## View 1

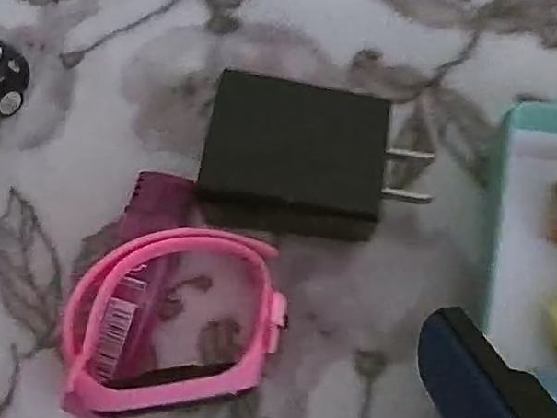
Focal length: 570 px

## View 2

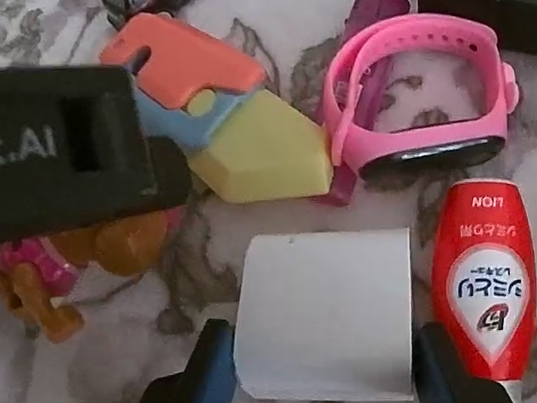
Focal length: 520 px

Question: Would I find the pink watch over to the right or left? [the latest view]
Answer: right

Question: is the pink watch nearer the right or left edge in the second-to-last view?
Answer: left

